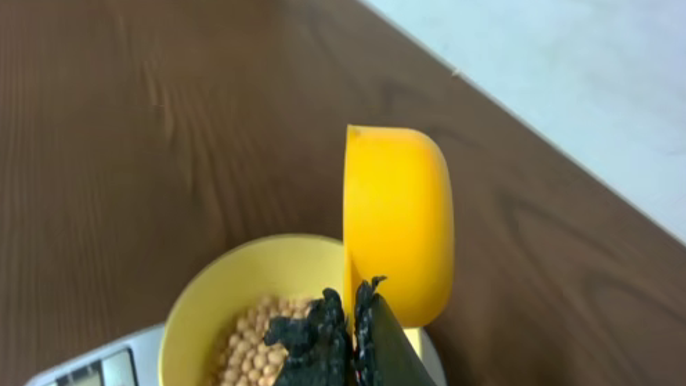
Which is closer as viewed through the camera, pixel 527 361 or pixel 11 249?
pixel 527 361

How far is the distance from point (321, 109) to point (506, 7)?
222 millimetres

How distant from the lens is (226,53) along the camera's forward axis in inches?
21.73

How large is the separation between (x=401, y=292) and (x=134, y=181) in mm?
336

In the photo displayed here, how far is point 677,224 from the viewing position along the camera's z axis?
0.38 metres

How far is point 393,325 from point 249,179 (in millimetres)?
336

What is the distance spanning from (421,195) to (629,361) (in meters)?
0.28

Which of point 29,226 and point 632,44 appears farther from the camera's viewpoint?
point 632,44

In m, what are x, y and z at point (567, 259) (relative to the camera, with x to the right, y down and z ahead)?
(0.179, 0.053, 0.361)

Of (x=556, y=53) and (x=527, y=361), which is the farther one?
(x=556, y=53)

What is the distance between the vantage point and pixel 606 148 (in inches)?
16.35

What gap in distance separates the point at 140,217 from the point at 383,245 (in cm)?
30.1

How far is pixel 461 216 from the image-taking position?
38.5 cm

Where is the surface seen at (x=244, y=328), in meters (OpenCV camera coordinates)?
(-0.055, 0.075, 0.251)

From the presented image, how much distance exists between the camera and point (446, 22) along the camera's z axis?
54.6 centimetres

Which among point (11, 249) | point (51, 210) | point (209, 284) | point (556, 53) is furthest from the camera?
point (556, 53)

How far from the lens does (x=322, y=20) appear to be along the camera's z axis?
2.096 ft

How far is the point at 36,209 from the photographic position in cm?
35.8

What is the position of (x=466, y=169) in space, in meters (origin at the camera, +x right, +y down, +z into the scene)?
(0.118, -0.023, 0.429)

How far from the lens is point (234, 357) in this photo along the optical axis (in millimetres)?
237

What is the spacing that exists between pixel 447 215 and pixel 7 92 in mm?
531

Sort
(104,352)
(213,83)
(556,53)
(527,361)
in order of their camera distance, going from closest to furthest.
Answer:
(104,352) → (527,361) → (556,53) → (213,83)

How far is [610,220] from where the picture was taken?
39.5 cm
